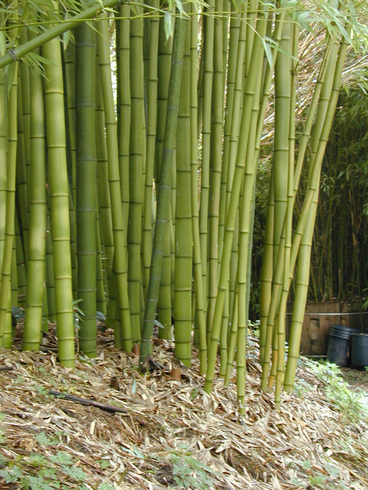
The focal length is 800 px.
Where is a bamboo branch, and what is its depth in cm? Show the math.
Pixel: (89, 402)
Opposite edges: (49, 391), (126, 412)
Apparent size = sqrt((126 - 49)^2 + (412 - 391)^2) = 80 px
Physical size: about 34.5 cm
Distance from the camera = focal length * physical size / apparent size = 800 * 34.5 / 80 = 345.0 cm
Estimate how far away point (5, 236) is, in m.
3.606
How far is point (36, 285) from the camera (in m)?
3.674
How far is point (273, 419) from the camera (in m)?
3.874
